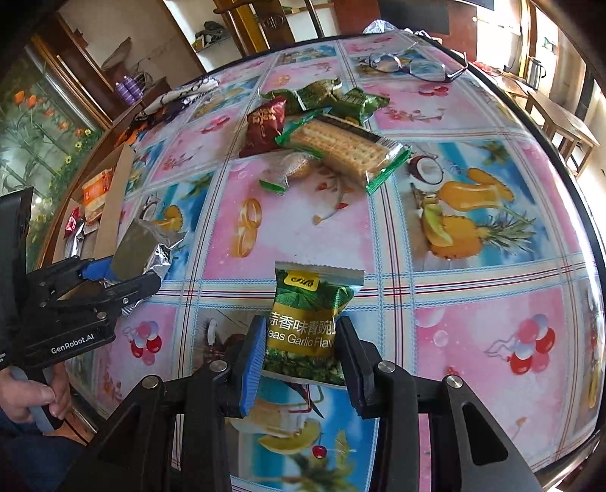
Q: Pick the nearer of the surface at (393, 369) and the surface at (291, 135).
(A) the surface at (393, 369) (B) the surface at (291, 135)
A: A
Q: Pick the nearer of the surface at (239, 92) and the surface at (316, 209).
(A) the surface at (239, 92) (B) the surface at (316, 209)
A: B
Q: Pick the nearer of the surface at (349, 195) and the surface at (409, 91).
(A) the surface at (349, 195) (B) the surface at (409, 91)
A: A
Q: At what distance from the camera does the surface at (476, 178) appear?
(A) 0.030 m (B) 0.141 m (C) 0.303 m (D) 0.066 m
A: B
